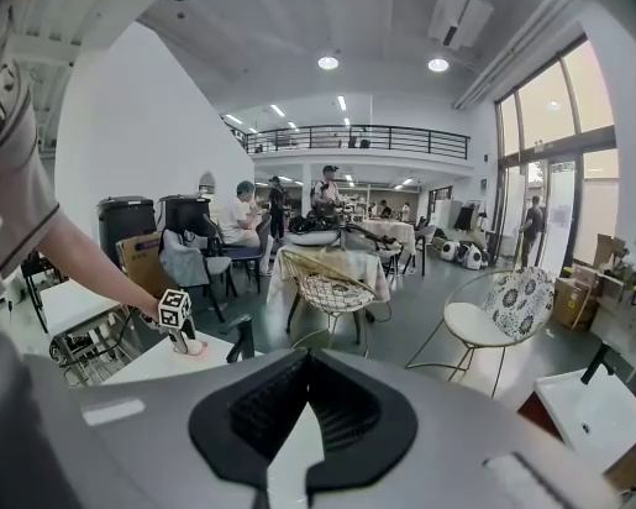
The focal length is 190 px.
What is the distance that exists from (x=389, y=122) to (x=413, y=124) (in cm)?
73.3

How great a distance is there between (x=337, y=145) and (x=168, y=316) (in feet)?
21.40

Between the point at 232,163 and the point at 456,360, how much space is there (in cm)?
471.1

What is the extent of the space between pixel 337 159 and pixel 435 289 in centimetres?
473.7

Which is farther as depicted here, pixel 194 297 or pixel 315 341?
pixel 194 297

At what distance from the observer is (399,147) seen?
5.16m

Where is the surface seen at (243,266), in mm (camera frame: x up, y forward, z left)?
(-175, 2701, 1120)

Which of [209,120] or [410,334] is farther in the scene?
[209,120]

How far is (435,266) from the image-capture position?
3.12m

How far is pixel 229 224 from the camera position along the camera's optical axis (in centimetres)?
201.4

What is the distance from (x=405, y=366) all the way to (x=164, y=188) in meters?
3.42

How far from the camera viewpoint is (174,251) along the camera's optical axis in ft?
3.78

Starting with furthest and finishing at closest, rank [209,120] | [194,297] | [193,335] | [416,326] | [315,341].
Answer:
[209,120] > [194,297] > [416,326] > [315,341] > [193,335]

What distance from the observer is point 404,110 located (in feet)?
15.52

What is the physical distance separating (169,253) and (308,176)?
5.30 metres

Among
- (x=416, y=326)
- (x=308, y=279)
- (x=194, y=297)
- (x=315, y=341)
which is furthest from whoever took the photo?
(x=194, y=297)

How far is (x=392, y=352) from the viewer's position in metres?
1.19

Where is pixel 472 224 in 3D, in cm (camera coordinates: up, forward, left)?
(82.9, 421.3, -414.9)

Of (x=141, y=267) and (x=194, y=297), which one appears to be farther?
(x=194, y=297)

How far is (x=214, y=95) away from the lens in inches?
188.42

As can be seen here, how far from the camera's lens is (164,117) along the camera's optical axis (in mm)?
1840

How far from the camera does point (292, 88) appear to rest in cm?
483.8

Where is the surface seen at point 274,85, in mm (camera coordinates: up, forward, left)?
(5440, 4755, 1341)
